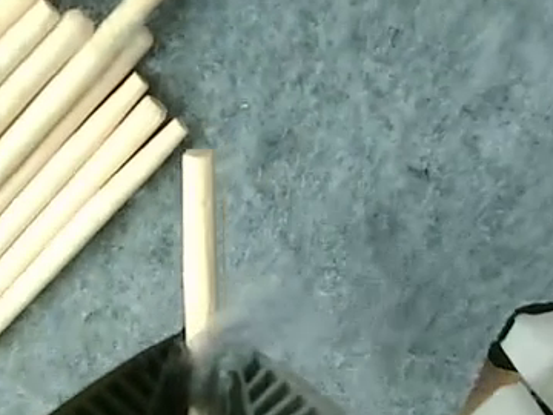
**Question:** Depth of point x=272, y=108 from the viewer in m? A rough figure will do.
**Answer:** Measured from the camera, point x=272, y=108 is 0.14 m away.

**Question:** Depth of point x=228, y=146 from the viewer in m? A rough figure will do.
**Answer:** Measured from the camera, point x=228, y=146 is 0.14 m away.

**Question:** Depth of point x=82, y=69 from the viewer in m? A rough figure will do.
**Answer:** Measured from the camera, point x=82, y=69 is 0.13 m away.

